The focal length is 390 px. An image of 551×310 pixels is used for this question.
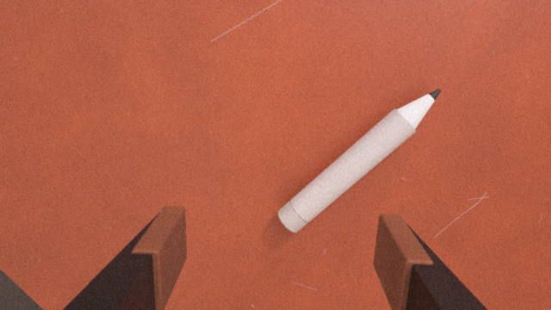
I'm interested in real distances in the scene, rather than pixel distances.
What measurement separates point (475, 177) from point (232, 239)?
16.6cm

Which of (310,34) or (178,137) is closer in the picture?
(310,34)

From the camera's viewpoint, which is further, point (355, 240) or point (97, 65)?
point (355, 240)

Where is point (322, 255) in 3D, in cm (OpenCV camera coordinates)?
(3.3, 7.0, 26.9)

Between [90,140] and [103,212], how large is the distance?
0.168 feet

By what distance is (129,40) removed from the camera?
0.761 ft

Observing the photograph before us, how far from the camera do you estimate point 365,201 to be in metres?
0.26

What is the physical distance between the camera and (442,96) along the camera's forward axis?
0.23 m

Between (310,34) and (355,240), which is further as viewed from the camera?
(355,240)

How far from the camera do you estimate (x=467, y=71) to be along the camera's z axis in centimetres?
22.8

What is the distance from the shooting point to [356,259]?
0.881ft

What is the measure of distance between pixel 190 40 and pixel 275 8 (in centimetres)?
5.4

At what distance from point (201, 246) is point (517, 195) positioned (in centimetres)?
21.4

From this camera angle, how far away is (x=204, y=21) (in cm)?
22.7

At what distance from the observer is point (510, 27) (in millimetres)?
219

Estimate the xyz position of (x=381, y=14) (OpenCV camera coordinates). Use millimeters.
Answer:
(61, -81, 221)

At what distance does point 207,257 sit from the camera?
0.898ft
